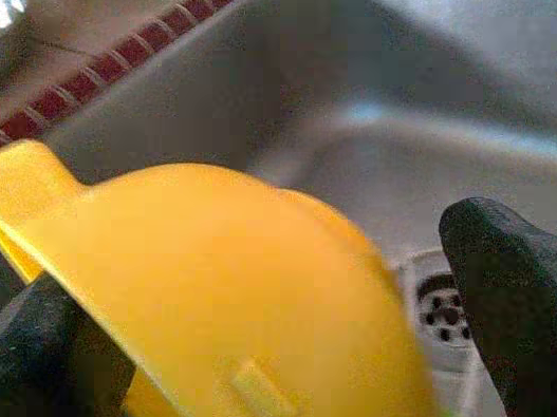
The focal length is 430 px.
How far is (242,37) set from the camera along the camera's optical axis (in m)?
0.306

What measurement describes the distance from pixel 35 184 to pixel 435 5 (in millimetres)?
280

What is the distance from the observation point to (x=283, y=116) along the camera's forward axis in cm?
36.0

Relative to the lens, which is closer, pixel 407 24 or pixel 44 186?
pixel 44 186

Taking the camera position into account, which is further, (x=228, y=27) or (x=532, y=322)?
(x=228, y=27)

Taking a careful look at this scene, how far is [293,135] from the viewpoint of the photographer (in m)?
0.368

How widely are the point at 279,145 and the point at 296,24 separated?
0.320ft

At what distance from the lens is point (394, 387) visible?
69 millimetres

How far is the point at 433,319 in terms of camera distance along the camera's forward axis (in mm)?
265

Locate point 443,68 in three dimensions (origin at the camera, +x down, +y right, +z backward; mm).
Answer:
(-103, 120, -305)

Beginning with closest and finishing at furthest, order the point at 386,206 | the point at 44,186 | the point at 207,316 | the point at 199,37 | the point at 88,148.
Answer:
the point at 207,316 < the point at 44,186 < the point at 88,148 < the point at 199,37 < the point at 386,206

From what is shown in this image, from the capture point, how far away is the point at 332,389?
0.064 m

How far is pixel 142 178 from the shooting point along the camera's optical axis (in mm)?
79

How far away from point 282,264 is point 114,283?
0.026m

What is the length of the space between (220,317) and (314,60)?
314mm

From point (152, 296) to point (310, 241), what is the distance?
0.029 meters

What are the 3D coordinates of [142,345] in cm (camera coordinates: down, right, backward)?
(1.8, -1.8, -5.7)

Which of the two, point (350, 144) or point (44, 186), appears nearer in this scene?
point (44, 186)

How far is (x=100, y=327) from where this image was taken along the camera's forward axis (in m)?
0.068

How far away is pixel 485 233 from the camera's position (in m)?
0.080

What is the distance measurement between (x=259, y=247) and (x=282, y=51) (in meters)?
0.290

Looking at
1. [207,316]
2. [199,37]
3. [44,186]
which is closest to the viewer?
[207,316]

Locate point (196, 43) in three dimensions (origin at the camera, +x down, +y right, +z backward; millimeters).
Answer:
(-111, -55, -281)
